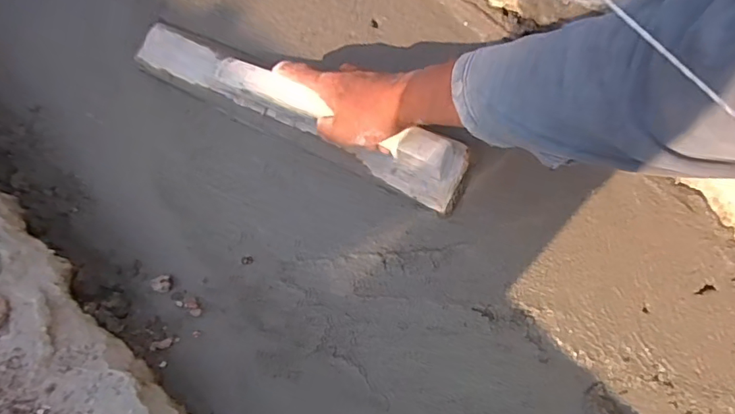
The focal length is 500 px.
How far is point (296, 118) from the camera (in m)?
0.487
